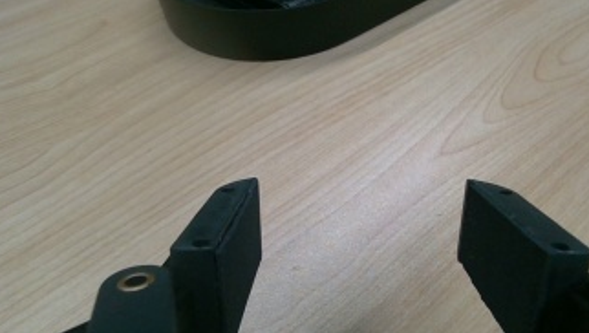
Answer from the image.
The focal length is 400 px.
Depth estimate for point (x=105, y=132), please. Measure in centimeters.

21 centimeters

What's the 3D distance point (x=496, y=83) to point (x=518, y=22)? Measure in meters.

0.06 meters

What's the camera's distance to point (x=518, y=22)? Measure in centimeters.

23 centimeters

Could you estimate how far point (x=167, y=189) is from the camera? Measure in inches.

7 inches

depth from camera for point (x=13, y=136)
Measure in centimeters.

21 centimeters

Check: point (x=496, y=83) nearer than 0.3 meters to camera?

yes

